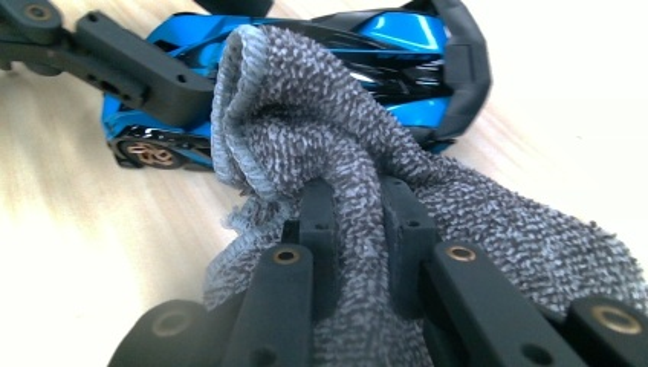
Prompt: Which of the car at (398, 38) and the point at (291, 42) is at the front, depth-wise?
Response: the point at (291, 42)

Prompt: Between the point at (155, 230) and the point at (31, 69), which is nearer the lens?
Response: the point at (31, 69)

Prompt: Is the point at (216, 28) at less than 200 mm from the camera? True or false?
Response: true

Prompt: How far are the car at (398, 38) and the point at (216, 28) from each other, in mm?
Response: 75 mm

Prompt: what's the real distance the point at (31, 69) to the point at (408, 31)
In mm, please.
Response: 123 mm

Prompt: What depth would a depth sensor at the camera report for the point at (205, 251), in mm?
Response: 120 mm

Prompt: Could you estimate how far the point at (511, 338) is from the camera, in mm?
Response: 44 mm

